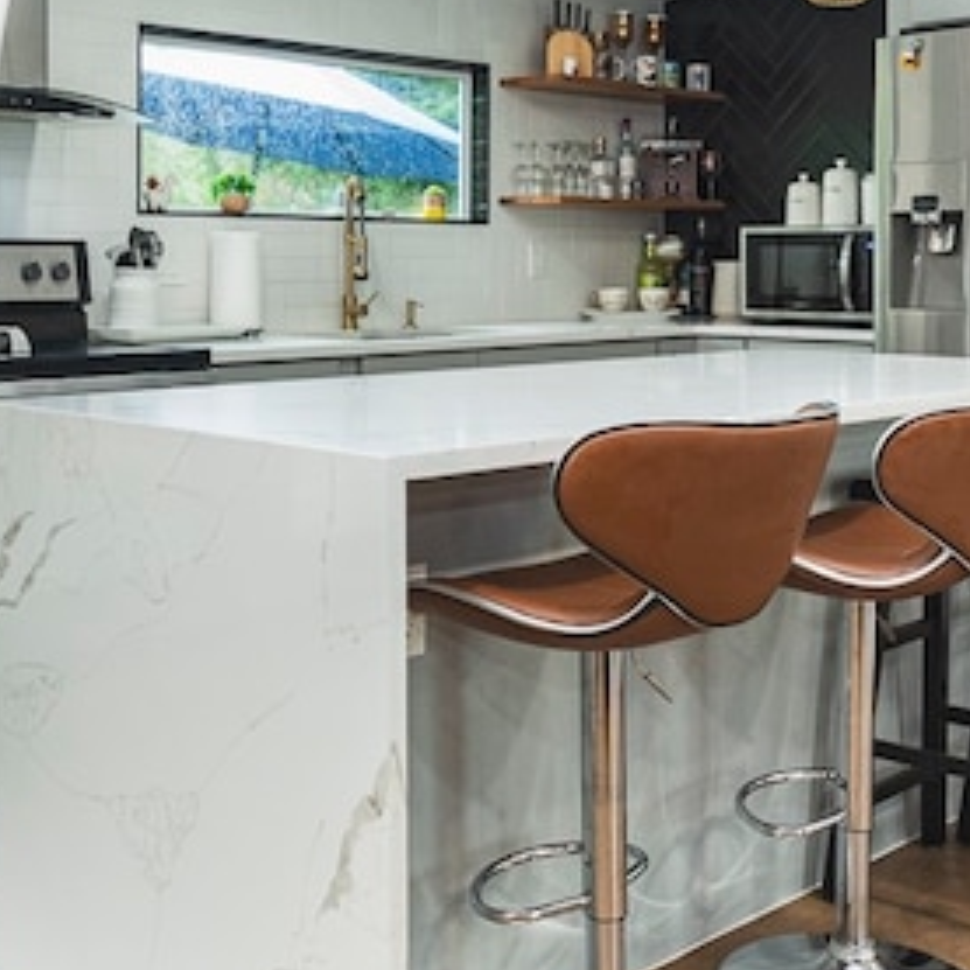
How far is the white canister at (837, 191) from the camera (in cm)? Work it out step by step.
Endpoints: (840, 156), (840, 227)
Actual size ~ 23.8 cm
Size in the image = 227 - 156 = 71 px
Focal length ~ 1680 px
Distance = focal length * actual size / size in the image = 1680 * 23.8 / 71 = 563.2 cm
